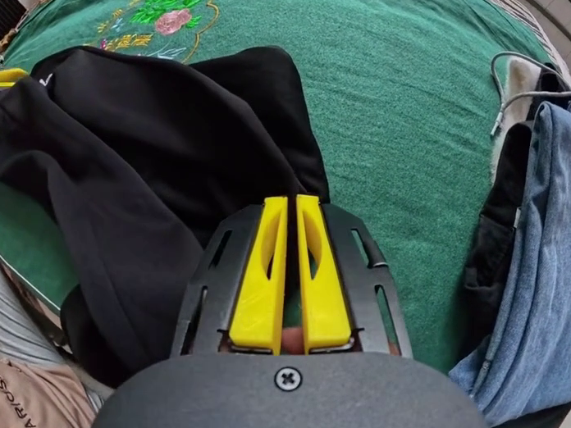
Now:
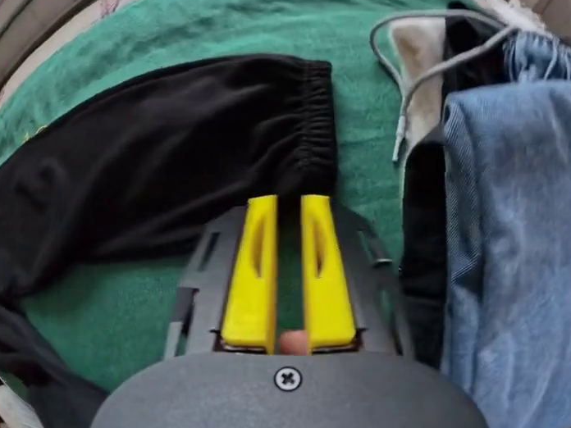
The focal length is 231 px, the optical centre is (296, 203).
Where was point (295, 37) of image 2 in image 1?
[444, 32]
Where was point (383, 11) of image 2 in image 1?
[499, 48]
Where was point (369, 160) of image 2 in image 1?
[477, 127]
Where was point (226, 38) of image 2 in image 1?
[394, 5]
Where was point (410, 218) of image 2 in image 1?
[502, 164]
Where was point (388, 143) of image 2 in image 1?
[489, 123]
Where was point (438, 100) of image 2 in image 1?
[526, 110]
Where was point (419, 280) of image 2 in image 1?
[497, 209]
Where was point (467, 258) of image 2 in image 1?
[539, 186]
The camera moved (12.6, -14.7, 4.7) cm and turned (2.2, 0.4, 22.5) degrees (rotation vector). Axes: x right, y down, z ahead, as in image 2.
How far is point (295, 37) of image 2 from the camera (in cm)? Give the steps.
Match in image 1: (444, 32)
Lens distortion: too large to triangulate
Estimated depth ≈ 25.7 cm
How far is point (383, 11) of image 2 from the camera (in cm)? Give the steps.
Match in image 1: (499, 48)
Lens distortion: too large to triangulate
Estimated depth ≈ 26.7 cm
